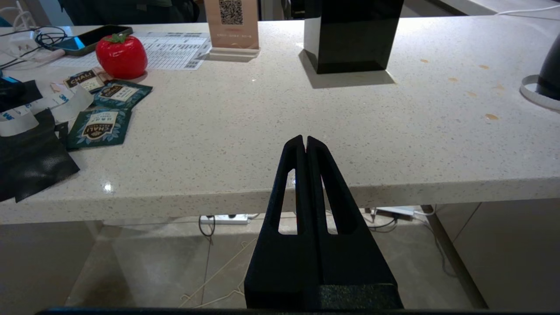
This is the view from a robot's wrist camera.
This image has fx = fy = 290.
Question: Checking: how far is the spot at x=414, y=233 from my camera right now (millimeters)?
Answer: It's 1264 mm away.

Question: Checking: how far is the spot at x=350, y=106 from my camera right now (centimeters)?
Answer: Estimated at 44.7 cm.

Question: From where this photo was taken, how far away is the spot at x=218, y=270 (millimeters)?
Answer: Maybe 1184 mm.

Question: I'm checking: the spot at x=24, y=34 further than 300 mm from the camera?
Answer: Yes

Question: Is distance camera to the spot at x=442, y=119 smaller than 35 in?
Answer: Yes

